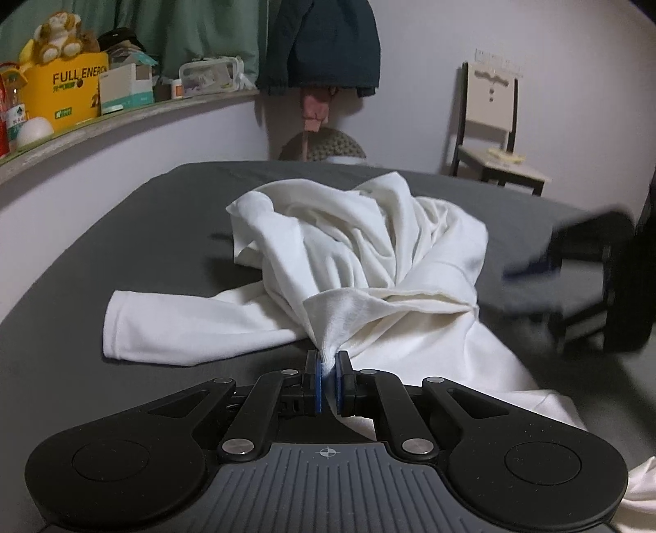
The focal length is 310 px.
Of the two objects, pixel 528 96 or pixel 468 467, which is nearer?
pixel 468 467

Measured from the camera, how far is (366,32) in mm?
980

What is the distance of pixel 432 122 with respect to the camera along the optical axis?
4.925 feet

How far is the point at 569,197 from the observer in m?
1.66

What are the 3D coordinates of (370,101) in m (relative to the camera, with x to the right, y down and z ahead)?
(0.203, -1.016, 1.465)

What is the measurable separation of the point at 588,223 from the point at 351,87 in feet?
4.24

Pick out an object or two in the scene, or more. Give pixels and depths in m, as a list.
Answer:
- chair (488, 109): 1.341 m
- shelf (123, 119): 0.372 m
- bed (123, 246): 0.352 m

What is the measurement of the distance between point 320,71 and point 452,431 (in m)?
1.33

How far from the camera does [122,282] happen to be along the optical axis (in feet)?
0.97

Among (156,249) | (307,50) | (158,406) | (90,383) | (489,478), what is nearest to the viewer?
(489,478)

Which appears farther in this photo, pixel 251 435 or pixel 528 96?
pixel 528 96

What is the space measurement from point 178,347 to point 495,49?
197.9 cm

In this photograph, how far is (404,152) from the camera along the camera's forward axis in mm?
1629

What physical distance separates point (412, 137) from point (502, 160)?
521mm

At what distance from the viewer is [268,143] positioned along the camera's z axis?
4.928ft

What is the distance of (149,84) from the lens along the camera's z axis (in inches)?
28.01

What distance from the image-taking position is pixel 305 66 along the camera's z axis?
1.01m

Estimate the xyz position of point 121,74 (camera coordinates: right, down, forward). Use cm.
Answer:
(-61.8, -62.5, 58.2)
